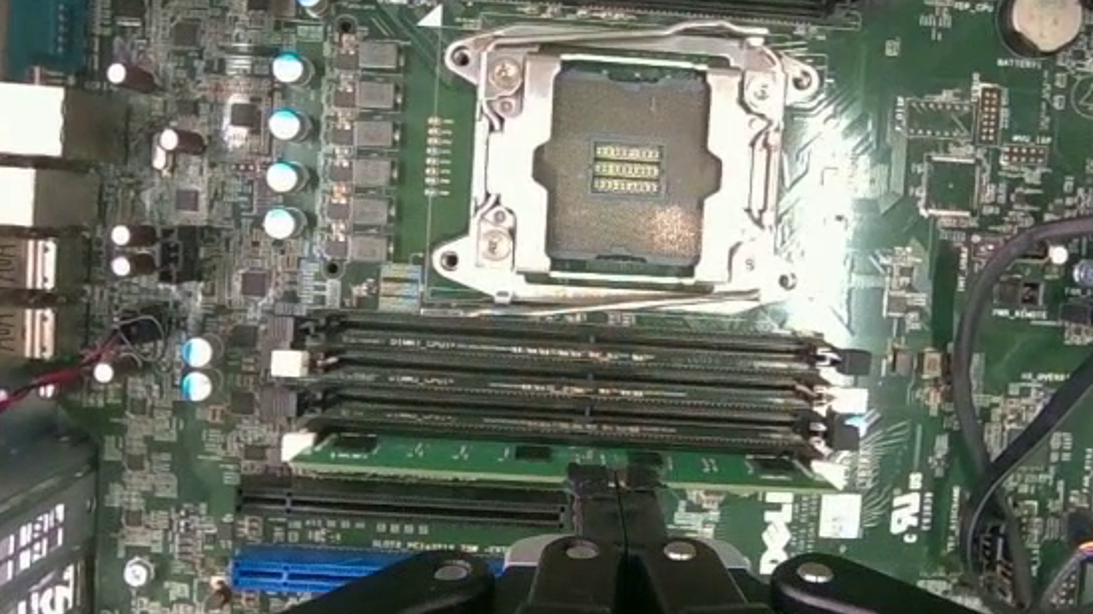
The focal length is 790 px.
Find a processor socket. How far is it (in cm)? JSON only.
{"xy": [627, 146], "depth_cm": 21.7}
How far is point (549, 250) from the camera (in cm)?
21.6
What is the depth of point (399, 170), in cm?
21.7
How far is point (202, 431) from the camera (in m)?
0.219
